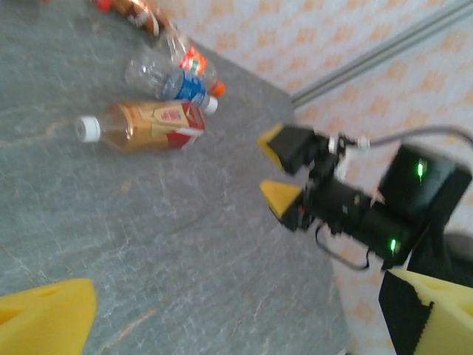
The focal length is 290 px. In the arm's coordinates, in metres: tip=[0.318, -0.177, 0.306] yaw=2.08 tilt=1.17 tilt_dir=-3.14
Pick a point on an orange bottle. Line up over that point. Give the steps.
Orange bottle: at (148, 125)
Where the gripper would land: (6, 316)
Gap right in the image ≈ 0.074 m
Gap up in the image ≈ 0.225 m
Image right, in the arm's axes = (cos(yaw), sin(yaw)) = (cos(2.08), sin(2.08)) = (-0.487, 0.873)
Image up, in the arm's axes = (-sin(yaw), cos(yaw)) = (-0.873, -0.487)
Move = gap right × image right + gap up × image up = 0.074 × (-0.487, 0.873) + 0.225 × (-0.873, -0.487) = (-0.232, -0.045) m
Goal = tip + move = (0.318, -0.177) + (-0.232, -0.045) = (0.086, -0.222) m
Distance to move = √((-0.232)² + (-0.045)²) = 0.236 m
Already lined up (within 0.02 m)? 0.236 ≥ 0.02, so no
